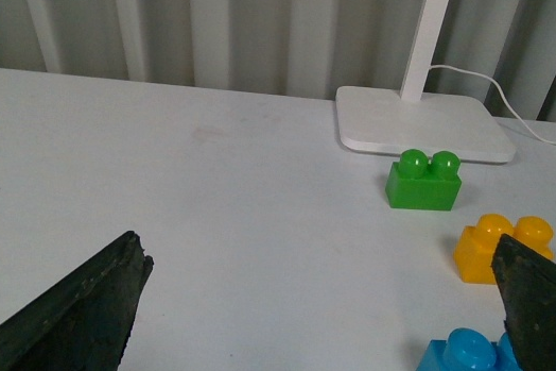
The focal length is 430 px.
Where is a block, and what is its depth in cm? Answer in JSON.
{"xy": [421, 184], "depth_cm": 43.3}
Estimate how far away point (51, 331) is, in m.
0.067
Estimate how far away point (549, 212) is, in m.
0.463
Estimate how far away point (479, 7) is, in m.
0.628
